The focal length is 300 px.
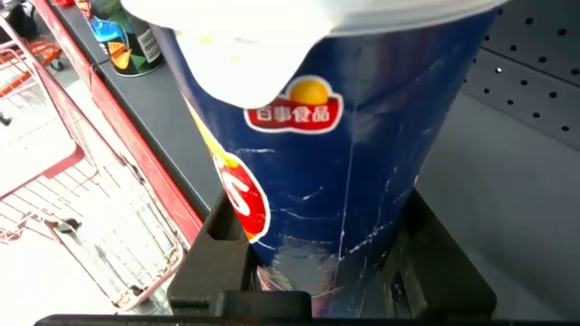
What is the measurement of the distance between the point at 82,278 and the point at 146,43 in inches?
43.34

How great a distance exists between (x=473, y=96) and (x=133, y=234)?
4.119 ft

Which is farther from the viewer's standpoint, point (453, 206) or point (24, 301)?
point (24, 301)

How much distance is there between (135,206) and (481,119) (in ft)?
4.289

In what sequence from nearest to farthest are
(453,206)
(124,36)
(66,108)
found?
1. (453,206)
2. (124,36)
3. (66,108)

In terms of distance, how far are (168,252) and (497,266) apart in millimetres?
1134

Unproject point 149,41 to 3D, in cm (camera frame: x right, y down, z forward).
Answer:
(-17.1, -15.1, 35.9)

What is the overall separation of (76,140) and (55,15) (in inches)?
9.36

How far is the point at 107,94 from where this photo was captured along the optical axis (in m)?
0.360

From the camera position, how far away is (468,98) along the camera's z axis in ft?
1.057

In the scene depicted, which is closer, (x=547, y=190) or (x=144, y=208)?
(x=547, y=190)

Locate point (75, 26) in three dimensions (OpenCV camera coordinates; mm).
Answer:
(-340, -219, 467)

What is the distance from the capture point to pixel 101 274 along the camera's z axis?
109.4cm

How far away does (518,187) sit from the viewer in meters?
0.250

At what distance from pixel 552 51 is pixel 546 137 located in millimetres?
80

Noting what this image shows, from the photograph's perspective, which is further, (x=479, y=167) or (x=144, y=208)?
(x=144, y=208)

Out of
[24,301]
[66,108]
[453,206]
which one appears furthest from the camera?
[24,301]

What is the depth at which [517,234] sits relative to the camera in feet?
0.739

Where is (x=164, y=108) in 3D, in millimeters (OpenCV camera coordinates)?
(-142, -64, 335)

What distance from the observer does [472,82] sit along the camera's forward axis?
0.315 metres

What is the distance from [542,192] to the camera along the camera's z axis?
0.811 feet

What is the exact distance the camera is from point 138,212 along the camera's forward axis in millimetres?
1249

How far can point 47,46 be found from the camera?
77.42 inches
